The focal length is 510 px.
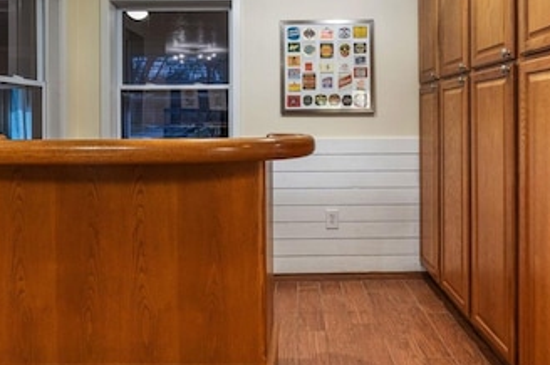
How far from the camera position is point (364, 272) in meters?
3.37

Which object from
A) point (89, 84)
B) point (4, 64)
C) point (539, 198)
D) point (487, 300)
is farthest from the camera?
point (89, 84)

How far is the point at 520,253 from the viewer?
185cm

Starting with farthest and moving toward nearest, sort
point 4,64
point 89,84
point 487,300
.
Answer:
1. point 89,84
2. point 4,64
3. point 487,300

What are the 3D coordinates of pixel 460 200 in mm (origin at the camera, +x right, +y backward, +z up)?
(908, -2468, -79)

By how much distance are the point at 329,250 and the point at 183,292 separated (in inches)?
67.9

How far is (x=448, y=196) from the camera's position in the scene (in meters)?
2.67

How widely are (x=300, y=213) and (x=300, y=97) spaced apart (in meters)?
0.75

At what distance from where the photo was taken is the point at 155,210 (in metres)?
1.74

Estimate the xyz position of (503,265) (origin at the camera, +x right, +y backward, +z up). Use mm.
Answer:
(900, -2004, -317)

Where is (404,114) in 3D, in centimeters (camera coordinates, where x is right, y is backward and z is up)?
(85, -326, 45)

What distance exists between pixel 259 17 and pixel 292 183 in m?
1.10

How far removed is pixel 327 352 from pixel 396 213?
1.19 m

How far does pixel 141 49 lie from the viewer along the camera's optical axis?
342cm

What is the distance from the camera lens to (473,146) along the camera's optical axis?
2.25 meters

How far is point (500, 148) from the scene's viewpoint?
1.97m

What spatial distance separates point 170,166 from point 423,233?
202 centimetres

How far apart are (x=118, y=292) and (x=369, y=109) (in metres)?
2.02

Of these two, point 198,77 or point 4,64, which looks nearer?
point 4,64

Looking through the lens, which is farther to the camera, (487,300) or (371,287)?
(371,287)

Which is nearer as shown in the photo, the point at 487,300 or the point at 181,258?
the point at 181,258

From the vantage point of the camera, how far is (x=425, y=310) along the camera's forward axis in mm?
2860

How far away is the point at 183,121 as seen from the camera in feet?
11.4
